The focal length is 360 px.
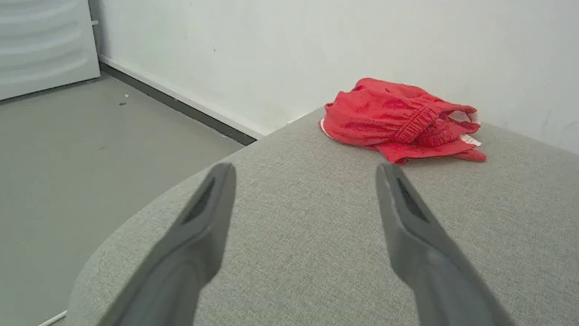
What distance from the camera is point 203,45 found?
1074mm

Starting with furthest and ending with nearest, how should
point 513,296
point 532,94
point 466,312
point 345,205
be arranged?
point 532,94 → point 345,205 → point 513,296 → point 466,312

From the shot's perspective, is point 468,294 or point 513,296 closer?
point 468,294

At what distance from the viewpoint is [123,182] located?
96.7cm

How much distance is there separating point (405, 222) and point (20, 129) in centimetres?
136.0

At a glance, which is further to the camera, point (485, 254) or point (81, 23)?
point (81, 23)

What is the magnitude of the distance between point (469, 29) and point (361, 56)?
0.739 ft

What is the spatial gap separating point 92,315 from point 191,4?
3.070 ft

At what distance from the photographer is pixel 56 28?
1220 millimetres

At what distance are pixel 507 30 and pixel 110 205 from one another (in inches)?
35.61

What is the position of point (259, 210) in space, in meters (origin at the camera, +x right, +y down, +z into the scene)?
(-0.026, 0.042, 0.329)

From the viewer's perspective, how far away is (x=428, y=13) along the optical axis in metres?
0.626

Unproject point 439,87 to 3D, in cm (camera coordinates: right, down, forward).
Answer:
(29.0, -14.4, 67.5)

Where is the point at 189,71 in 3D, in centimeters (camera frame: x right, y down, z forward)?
(-32.1, -29.3, 117.7)

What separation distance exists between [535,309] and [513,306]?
15 millimetres

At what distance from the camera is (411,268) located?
8.0 cm

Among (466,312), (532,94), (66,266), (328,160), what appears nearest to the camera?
(466,312)

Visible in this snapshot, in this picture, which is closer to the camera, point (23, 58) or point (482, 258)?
point (482, 258)

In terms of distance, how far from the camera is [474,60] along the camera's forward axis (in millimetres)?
611

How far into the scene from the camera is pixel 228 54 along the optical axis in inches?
40.16

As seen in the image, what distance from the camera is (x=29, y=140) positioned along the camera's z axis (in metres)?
1.106

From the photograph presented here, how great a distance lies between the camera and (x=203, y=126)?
4.031 ft

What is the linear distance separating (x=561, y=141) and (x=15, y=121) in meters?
1.463
